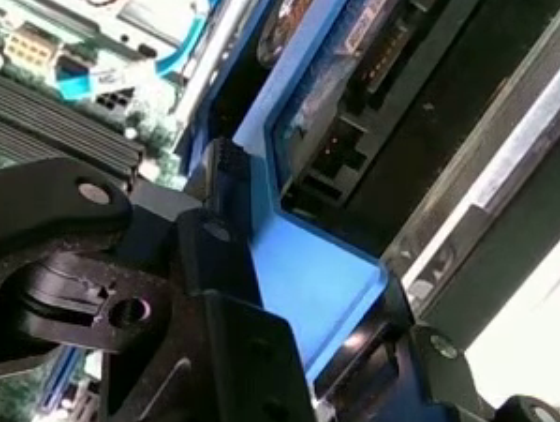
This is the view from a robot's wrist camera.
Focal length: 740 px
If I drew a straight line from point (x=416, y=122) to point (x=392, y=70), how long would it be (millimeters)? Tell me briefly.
Around 11mm.
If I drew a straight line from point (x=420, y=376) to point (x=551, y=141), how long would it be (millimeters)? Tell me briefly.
Around 97mm.
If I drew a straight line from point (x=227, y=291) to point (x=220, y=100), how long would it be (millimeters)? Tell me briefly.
Around 108mm.
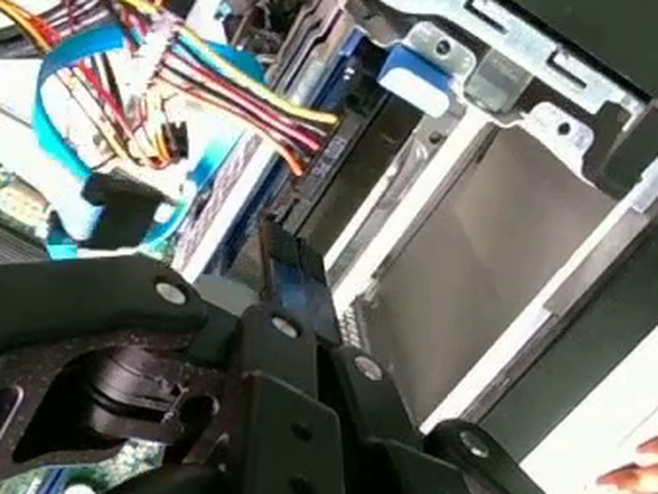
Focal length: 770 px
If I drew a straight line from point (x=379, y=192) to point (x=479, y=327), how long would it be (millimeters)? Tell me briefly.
Around 82mm.
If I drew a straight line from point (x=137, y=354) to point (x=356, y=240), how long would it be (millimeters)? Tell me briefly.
Around 112mm.
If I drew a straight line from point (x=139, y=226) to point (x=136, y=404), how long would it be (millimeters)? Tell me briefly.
Around 52mm.
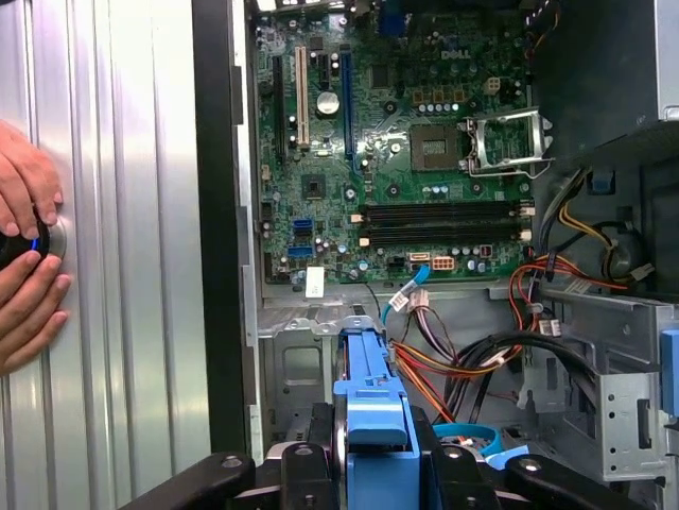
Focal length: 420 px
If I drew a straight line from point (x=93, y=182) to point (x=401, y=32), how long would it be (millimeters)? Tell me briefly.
Around 318mm.
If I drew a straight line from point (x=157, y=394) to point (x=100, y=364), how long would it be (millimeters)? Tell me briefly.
Around 61mm.
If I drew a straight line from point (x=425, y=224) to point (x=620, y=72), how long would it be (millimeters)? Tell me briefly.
Around 175mm.
